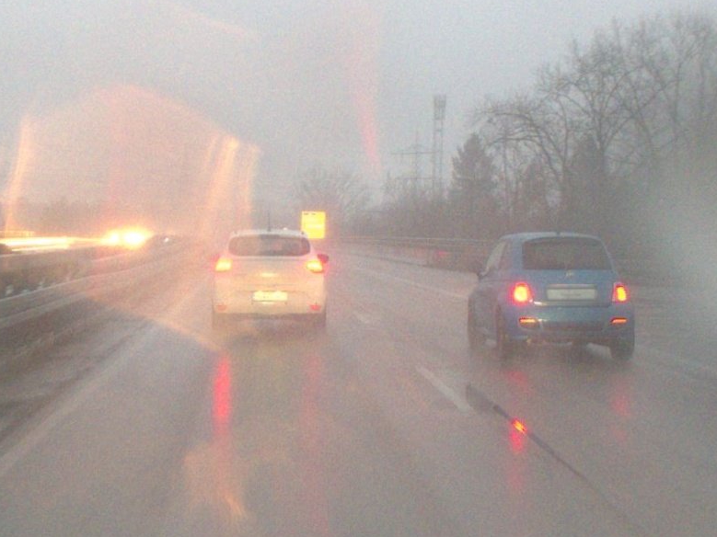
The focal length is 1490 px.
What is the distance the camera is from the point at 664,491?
54.5ft

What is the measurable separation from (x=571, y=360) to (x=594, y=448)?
0.96 metres

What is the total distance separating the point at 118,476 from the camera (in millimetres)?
9220

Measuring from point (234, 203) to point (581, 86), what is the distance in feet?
19.9

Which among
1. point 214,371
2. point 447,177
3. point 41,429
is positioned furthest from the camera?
point 214,371

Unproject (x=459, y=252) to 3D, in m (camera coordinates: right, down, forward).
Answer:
(1.15, -0.18, 16.83)

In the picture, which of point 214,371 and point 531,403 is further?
point 214,371

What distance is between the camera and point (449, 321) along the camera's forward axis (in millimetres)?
16940

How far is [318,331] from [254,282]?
112 cm

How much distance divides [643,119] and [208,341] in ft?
23.6

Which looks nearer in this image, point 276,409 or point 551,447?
point 551,447

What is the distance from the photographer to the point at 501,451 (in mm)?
16754

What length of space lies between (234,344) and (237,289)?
0.74 metres

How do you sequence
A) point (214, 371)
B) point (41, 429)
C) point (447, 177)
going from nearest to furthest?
point (41, 429) < point (447, 177) < point (214, 371)

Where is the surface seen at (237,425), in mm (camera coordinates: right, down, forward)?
(-1689, 2103, 20891)

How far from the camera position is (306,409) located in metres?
20.9

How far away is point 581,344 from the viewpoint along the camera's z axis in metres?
16.8

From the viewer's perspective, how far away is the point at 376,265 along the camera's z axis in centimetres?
2111

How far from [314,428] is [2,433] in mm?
9961

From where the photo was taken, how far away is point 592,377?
16745mm

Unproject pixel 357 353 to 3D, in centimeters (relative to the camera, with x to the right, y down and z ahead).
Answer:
(-2, 114, 2092)

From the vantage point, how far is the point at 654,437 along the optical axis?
16.8 m

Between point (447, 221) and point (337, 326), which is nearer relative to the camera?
point (447, 221)
